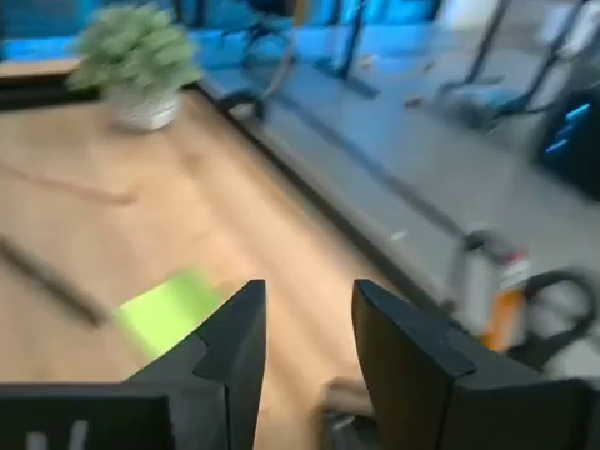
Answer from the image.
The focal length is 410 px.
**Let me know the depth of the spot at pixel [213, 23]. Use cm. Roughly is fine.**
342 centimeters

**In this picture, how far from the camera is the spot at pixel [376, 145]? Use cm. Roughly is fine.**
240 centimeters

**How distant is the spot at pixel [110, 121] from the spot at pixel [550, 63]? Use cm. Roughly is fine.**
301 centimeters

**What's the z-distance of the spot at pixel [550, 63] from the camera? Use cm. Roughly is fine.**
270 centimeters

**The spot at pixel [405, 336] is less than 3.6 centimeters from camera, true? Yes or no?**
No

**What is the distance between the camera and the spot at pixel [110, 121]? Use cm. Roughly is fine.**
53 centimeters

